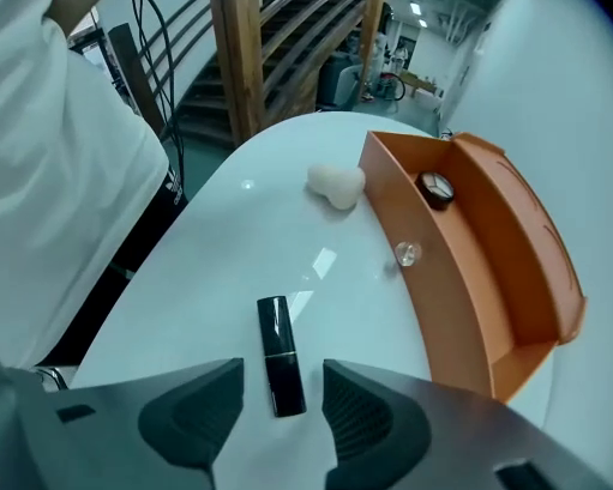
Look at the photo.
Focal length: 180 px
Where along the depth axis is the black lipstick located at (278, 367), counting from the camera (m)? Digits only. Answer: 0.098
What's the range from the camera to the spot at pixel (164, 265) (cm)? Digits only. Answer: 13.6
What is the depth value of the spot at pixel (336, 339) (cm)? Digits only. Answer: 12.3
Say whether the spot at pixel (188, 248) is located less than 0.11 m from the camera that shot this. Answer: no
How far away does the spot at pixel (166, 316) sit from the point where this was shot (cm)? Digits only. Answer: 11.4
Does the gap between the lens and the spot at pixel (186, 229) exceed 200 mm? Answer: no
